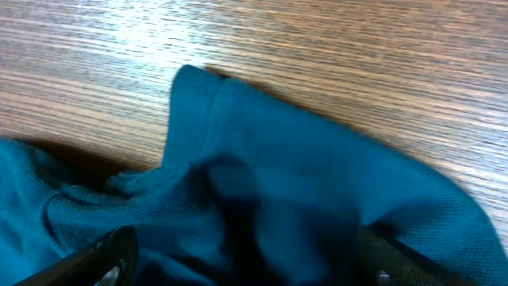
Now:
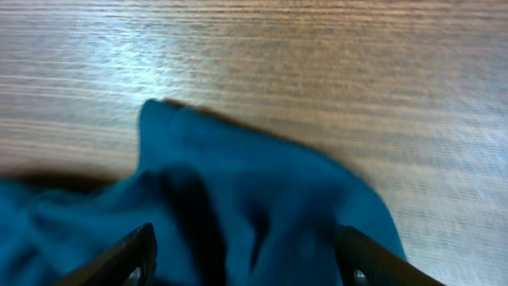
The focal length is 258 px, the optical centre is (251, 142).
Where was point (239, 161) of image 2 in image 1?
[285, 148]
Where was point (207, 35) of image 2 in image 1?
out of view
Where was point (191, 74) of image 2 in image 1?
[235, 31]
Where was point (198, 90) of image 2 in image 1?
[242, 52]
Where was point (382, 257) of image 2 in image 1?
on the gripper
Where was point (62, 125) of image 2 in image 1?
[74, 84]
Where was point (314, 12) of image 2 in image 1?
out of view
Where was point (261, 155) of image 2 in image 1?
[315, 143]
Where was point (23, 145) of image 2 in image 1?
[31, 104]
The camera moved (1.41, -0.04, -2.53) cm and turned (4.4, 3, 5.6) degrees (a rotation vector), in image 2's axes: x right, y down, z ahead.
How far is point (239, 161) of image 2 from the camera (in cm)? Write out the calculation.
Match in image 1: (285, 148)
Lens distortion: small
With the camera's turn undone = (285, 148) rotated by (-4.4, -3, -5.6) degrees = (273, 165)
Disparity in x = 273 - 239 = 34 px
Pixels from centre = 273 - 251 = 22 px
Depth = (focal length * move right - pixels from centre * move ahead) / disparity = (258 * 1.41 - 22 * (-2.53)) / 34 = (363.78 - (-55.66)) / 34 = 419.44 / 34 = 12.3 cm
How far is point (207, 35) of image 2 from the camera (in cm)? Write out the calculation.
Match in image 1: out of view, so can't triangulate
Depth: about 11.8 cm
